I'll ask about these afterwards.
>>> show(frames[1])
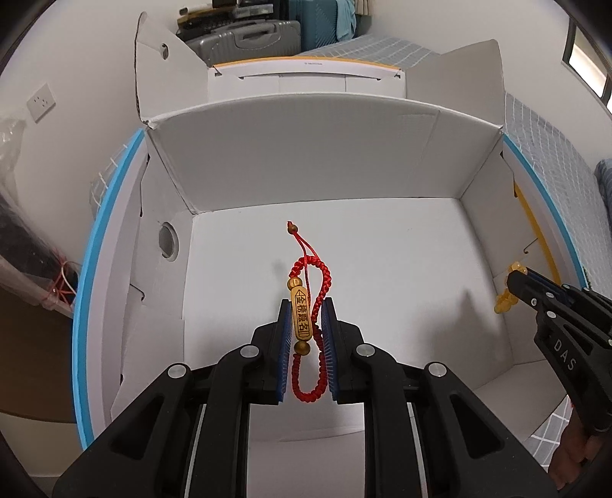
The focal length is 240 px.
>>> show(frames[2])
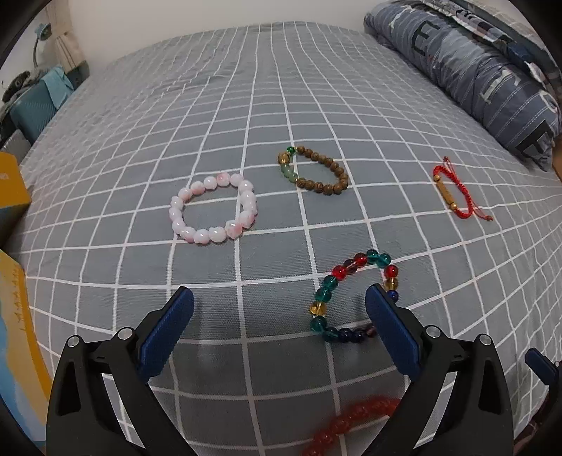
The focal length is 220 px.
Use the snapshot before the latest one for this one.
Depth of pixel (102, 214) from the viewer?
92 millimeters
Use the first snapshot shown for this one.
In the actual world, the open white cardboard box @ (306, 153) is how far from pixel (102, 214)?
158 millimeters
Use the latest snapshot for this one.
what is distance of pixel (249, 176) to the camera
189 millimeters
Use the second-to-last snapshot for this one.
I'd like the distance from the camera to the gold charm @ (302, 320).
109 millimeters
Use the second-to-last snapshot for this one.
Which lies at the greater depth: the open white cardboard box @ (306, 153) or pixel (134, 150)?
the open white cardboard box @ (306, 153)
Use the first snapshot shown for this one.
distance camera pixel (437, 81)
238 millimeters
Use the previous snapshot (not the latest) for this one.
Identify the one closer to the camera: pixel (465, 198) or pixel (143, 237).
pixel (143, 237)
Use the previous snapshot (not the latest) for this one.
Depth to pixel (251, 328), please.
182 millimeters
